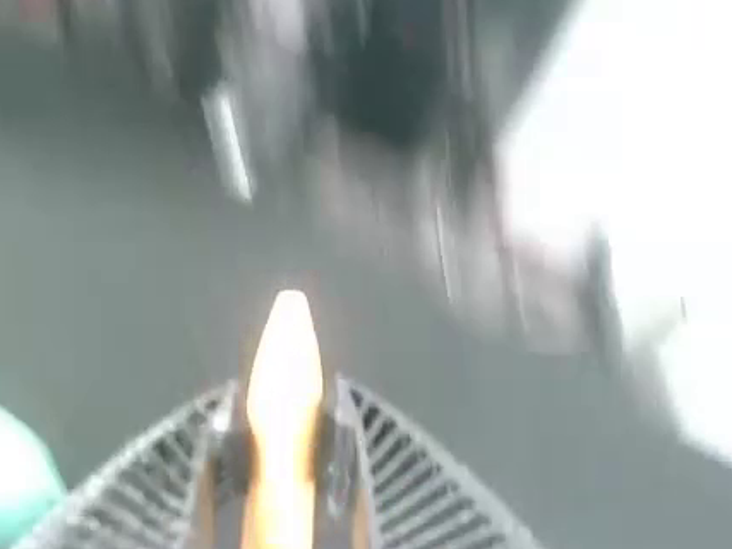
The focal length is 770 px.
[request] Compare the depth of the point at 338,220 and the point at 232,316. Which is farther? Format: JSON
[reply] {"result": "point at 338,220"}
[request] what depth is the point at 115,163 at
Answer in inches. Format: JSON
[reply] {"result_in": 18.6}
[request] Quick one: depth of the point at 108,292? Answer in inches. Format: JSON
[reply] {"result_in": 16.2}
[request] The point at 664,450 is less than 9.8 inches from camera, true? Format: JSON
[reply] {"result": false}
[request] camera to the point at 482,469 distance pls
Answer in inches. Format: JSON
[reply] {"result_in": 16.2}
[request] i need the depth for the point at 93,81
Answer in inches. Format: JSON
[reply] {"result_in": 20.2}
